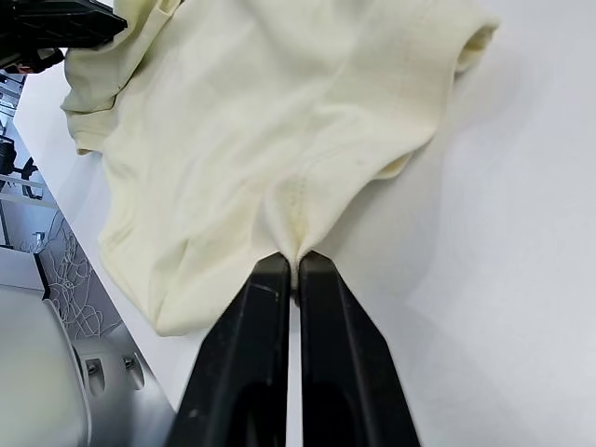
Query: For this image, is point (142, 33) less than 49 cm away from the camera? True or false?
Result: true
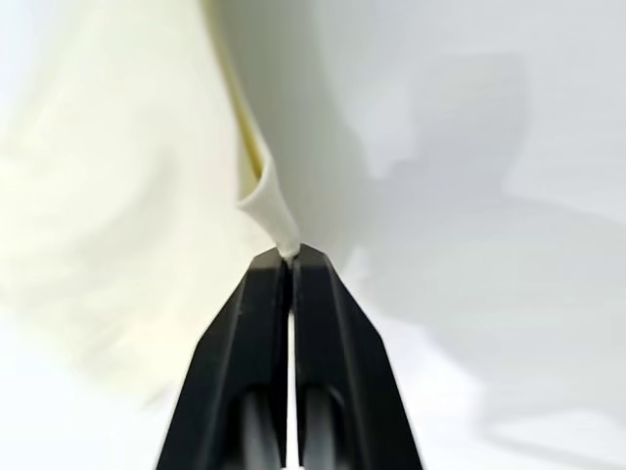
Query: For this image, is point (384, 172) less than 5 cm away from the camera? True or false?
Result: false
